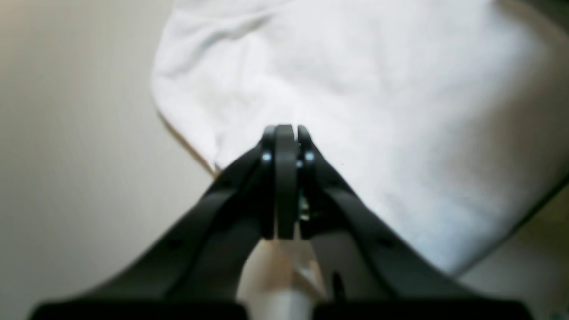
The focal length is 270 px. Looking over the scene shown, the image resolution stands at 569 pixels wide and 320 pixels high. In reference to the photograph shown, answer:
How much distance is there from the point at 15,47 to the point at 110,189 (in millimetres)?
309

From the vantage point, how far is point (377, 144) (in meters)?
0.16

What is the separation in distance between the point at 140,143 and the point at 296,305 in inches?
7.21

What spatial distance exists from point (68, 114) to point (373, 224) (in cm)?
34.3

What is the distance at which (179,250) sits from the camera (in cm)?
6.1

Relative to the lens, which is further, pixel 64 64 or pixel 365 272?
pixel 64 64

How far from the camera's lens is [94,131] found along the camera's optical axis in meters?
0.27

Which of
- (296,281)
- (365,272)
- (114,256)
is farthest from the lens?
(114,256)

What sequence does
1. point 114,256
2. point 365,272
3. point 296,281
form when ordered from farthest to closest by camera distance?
point 114,256, point 296,281, point 365,272

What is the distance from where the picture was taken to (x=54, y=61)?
0.32 metres

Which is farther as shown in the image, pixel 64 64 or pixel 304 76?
pixel 64 64

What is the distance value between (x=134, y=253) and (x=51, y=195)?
138 mm

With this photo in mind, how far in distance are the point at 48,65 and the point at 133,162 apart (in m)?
0.21

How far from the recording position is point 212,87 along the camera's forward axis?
0.686 feet

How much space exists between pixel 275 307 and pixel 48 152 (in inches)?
11.72

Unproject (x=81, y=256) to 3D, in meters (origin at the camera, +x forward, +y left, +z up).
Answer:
(0.249, 0.188, -0.090)

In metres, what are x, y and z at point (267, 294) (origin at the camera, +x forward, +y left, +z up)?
(0.173, 0.011, -0.086)

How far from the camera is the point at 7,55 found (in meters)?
0.37

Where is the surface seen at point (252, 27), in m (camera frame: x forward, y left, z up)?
(0.200, 0.024, 0.099)

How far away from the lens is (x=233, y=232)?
8.2 centimetres

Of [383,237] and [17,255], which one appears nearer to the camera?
[383,237]

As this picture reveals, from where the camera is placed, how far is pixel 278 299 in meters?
0.17

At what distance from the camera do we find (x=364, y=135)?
0.542ft
